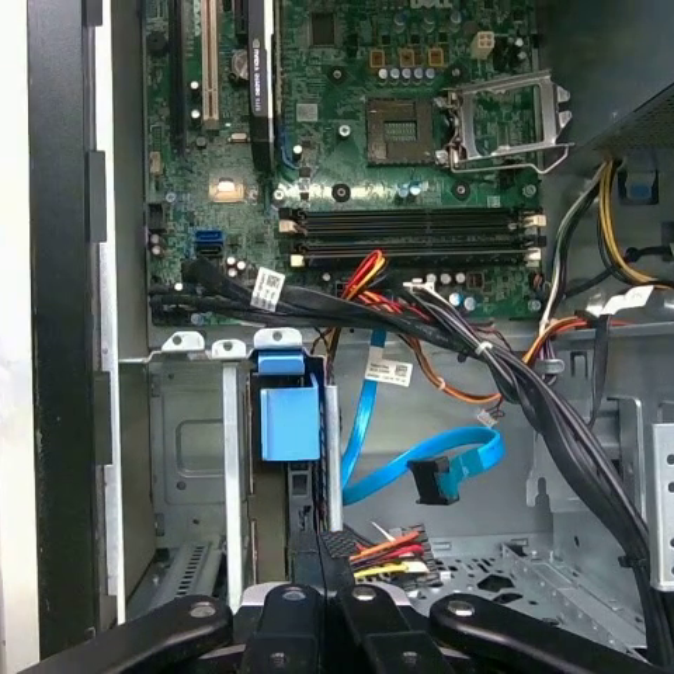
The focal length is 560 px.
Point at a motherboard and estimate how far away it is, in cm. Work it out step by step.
Position in the image: (309, 127)
Edge pixels: (148, 159), (523, 159)
Size in the image = 523 − 148 = 375 px
Physical size ≈ 22.8 cm
Depth = focal length × physical size / size in the image = 560 × 22.8 / 375 = 34.0 cm
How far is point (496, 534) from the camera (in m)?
0.36
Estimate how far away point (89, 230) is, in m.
0.19
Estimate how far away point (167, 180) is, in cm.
34.3
